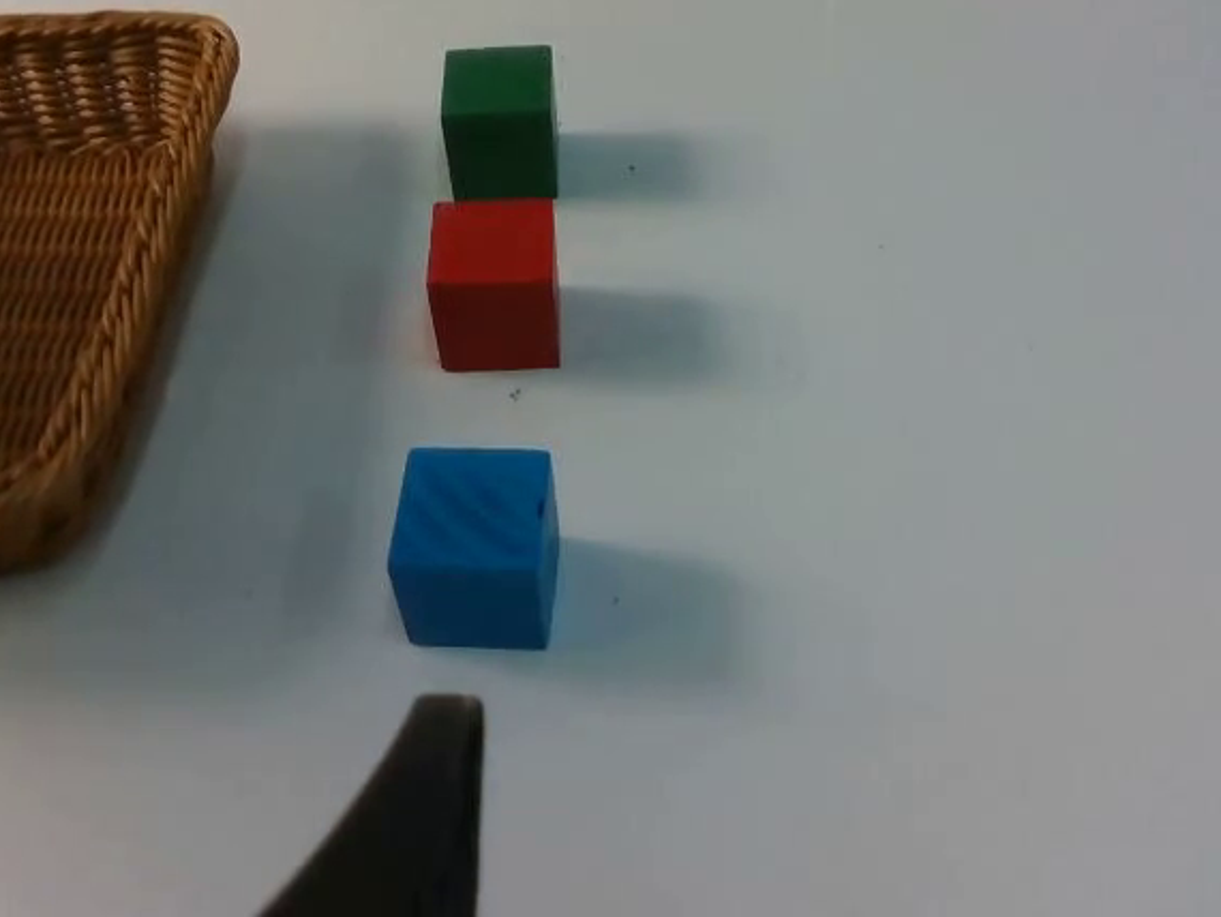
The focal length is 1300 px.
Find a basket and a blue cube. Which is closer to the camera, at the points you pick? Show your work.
Basket: pixel (33, 151), depth ≈ 64.4 cm
Blue cube: pixel (476, 532), depth ≈ 41.7 cm
Depths: 41.7 < 64.4
Answer: blue cube
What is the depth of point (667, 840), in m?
0.40
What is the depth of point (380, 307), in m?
0.57
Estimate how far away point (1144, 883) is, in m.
0.38
